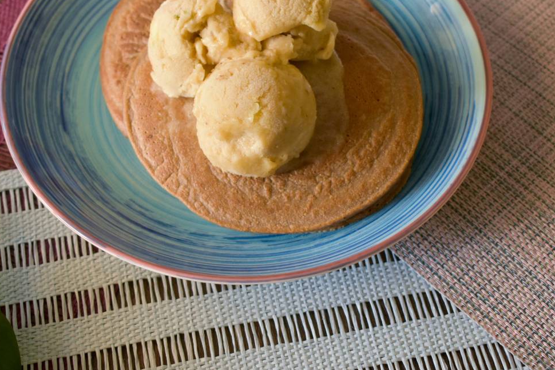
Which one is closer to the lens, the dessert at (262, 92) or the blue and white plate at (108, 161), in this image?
dessert
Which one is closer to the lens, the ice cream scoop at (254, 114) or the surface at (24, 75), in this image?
ice cream scoop at (254, 114)
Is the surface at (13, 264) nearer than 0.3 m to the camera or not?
No.
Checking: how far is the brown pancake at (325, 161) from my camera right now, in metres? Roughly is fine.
0.39
